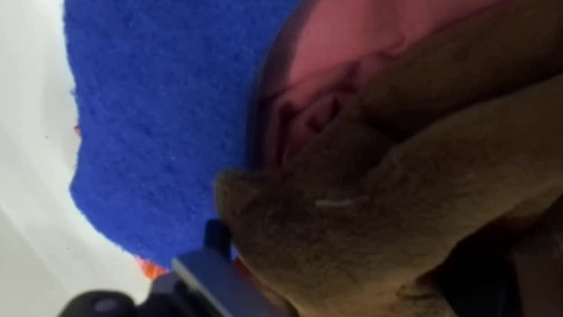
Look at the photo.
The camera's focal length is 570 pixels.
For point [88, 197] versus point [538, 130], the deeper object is point [88, 197].
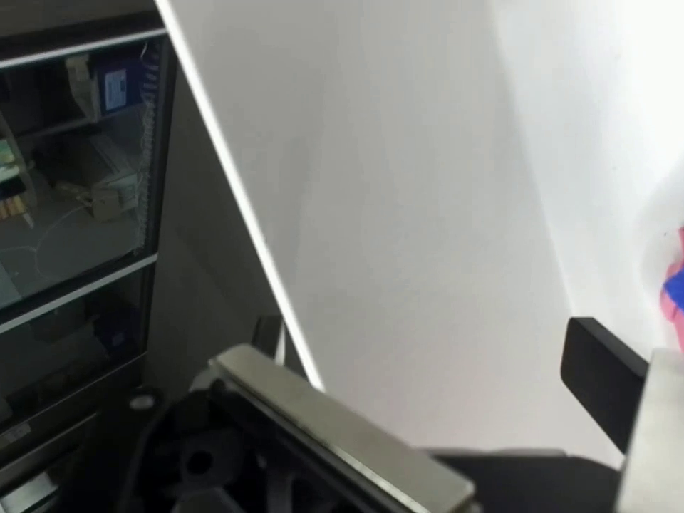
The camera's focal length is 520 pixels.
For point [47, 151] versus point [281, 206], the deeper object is point [47, 151].
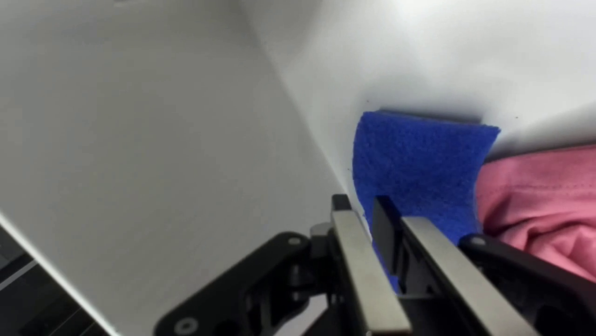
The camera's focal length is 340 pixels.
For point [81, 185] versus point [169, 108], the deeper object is point [169, 108].
